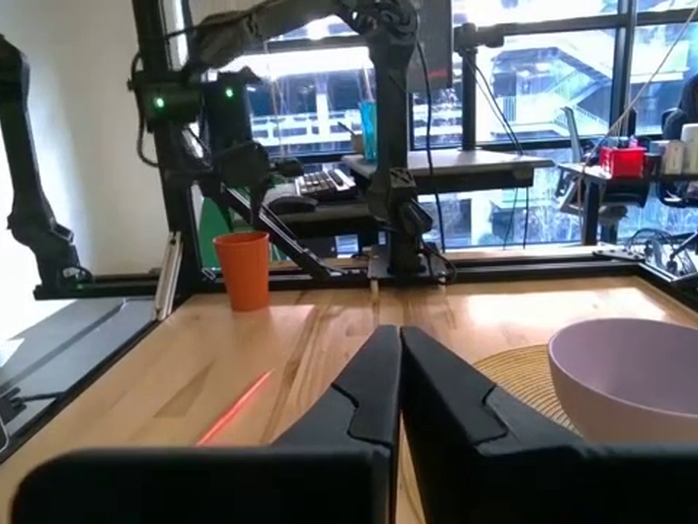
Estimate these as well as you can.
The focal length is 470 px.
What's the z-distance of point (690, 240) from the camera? Looking through the camera, point (690, 240) is about 2945 millimeters away.
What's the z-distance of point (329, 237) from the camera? Looking through the camera, point (329, 237) is about 1057 millimeters away.
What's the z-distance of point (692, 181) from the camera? Looking through the camera, point (692, 181) is about 2023 millimeters away.
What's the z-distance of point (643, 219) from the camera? Looking through the camera, point (643, 219) is about 3086 millimeters away.
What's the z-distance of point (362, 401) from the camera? Looking through the camera, point (362, 401) is about 69 millimeters away.
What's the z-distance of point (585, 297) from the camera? Looking through the camera, point (585, 297) is about 647 millimeters away.
